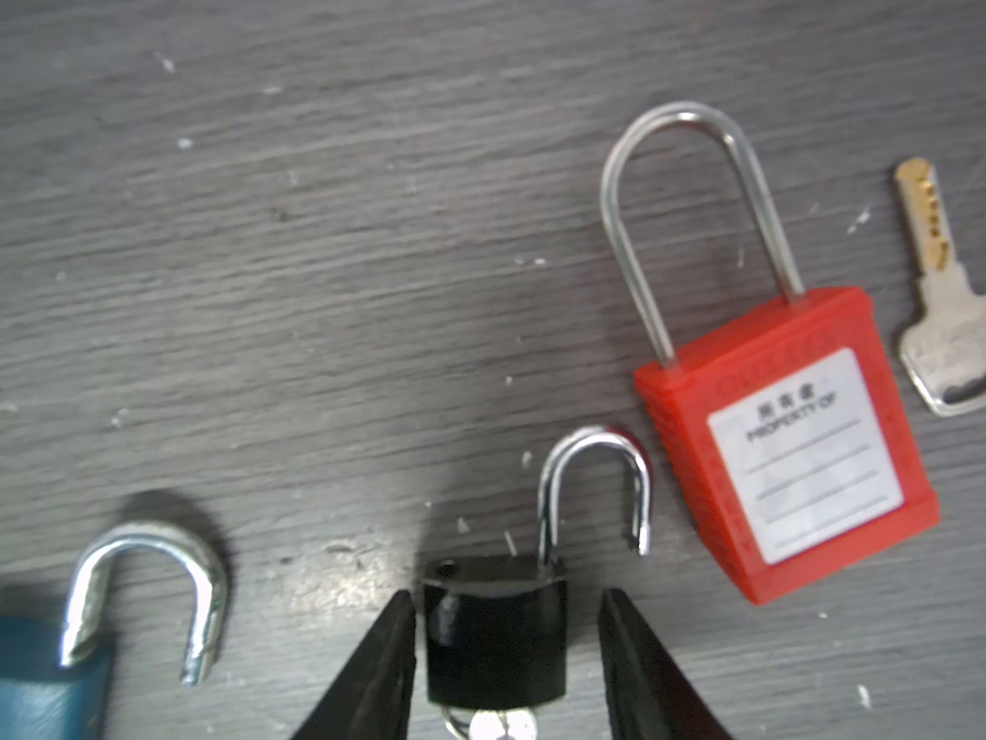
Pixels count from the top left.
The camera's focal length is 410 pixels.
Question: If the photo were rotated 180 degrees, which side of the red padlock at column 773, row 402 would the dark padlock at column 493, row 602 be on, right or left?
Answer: right

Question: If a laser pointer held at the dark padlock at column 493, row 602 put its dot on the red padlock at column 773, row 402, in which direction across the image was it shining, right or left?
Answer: right

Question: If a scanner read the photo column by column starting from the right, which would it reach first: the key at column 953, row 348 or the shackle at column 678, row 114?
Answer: the key

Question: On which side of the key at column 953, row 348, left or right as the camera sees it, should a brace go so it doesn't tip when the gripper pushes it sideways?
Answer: right

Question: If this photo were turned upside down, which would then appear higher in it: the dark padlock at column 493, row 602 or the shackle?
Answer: the dark padlock

